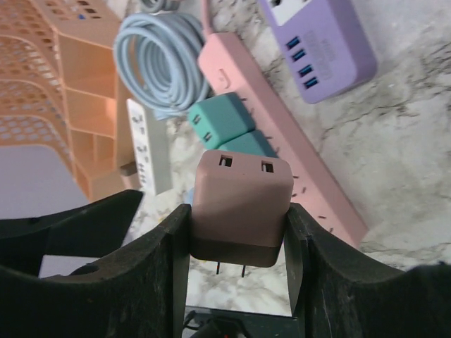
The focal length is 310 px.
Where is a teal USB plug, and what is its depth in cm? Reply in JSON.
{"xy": [220, 119], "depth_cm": 25.7}
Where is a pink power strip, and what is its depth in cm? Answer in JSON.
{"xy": [230, 68], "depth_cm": 27.4}
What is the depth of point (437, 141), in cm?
20.5
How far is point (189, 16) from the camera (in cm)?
31.6
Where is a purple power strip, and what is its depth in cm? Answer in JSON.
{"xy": [315, 24], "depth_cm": 20.2}
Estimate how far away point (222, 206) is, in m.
0.125
